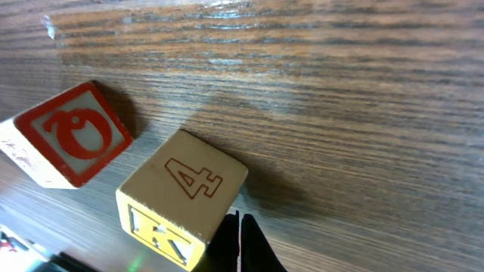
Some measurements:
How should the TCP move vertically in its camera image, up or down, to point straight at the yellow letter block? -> up
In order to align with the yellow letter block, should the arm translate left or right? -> left
